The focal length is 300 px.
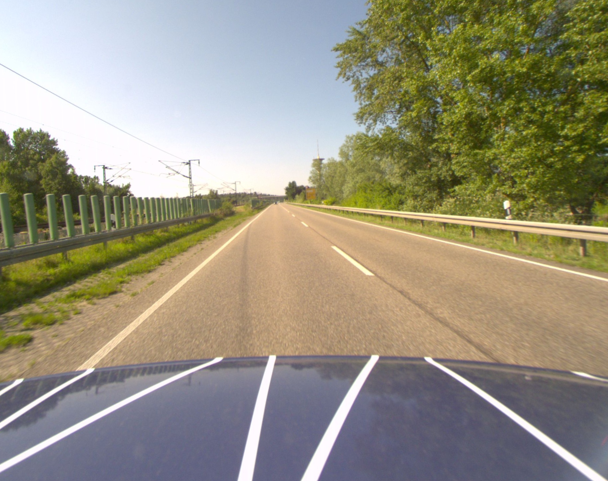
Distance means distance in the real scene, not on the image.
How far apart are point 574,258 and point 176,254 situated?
11.4 m

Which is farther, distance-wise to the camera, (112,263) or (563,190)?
(563,190)

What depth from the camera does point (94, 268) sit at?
7.66m

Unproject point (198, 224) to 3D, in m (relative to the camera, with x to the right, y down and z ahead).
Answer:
(-7.47, -1.10, 20.59)

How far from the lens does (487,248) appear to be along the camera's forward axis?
413 inches

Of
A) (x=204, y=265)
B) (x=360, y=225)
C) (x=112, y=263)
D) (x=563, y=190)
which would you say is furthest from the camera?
(x=360, y=225)

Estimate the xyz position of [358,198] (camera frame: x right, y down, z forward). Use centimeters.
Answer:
(581, -475, 3376)

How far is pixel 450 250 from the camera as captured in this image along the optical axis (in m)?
10.2

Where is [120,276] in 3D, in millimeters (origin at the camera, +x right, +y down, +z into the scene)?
(-4373, 846, 6918)

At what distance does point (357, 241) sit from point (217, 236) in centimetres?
704

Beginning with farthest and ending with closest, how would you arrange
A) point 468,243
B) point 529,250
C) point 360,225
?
point 360,225 → point 468,243 → point 529,250

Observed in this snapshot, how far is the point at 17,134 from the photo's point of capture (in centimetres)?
6090

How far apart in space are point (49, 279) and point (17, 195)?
2106 inches

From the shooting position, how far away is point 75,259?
28.0ft

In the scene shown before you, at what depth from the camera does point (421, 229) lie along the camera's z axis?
16009mm

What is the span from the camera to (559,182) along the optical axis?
1488 cm

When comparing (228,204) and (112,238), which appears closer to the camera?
(112,238)

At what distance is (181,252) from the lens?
9887 millimetres

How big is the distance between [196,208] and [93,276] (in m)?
14.6

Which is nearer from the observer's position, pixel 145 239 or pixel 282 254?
pixel 282 254

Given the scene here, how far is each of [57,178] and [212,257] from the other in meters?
77.1

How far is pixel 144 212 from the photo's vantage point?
42.3 ft

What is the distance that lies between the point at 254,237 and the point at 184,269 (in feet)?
21.1
